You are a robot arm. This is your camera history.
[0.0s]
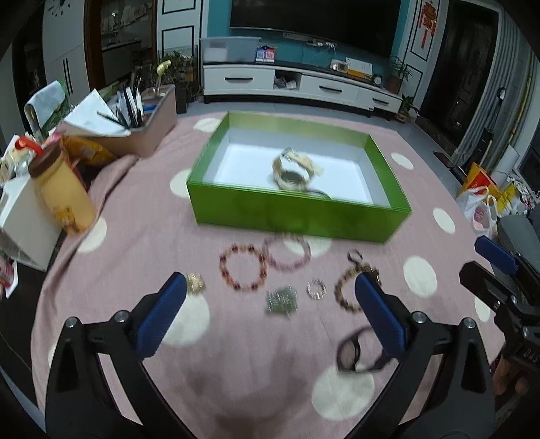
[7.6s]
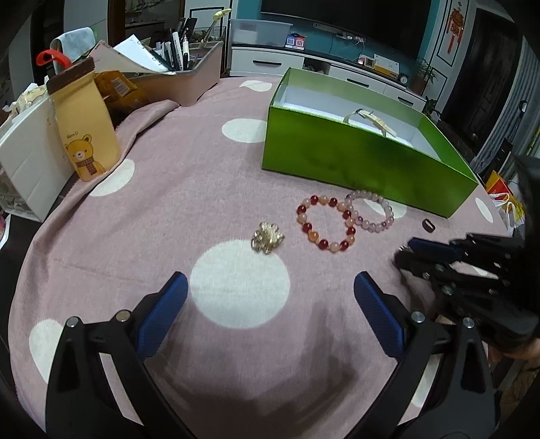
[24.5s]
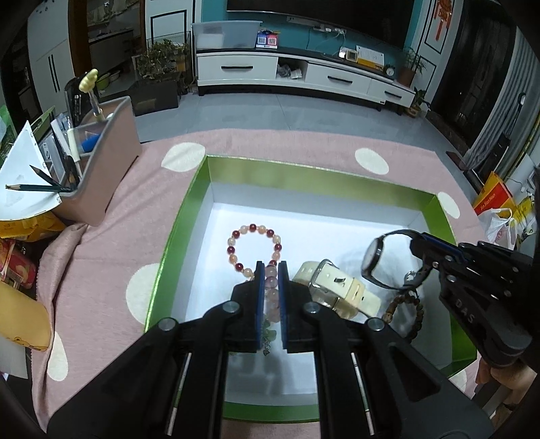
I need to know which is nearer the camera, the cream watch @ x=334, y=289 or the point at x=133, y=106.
cream watch @ x=334, y=289
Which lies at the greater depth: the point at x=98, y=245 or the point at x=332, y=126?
point at x=332, y=126
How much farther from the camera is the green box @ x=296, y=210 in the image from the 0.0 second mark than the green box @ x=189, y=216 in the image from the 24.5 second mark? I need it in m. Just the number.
0.067
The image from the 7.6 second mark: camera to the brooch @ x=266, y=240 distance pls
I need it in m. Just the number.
0.156
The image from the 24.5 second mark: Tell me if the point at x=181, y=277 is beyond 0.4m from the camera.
no
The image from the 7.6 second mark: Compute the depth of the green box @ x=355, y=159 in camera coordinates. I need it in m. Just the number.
0.188
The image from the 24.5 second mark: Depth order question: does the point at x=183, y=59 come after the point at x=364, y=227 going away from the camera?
yes
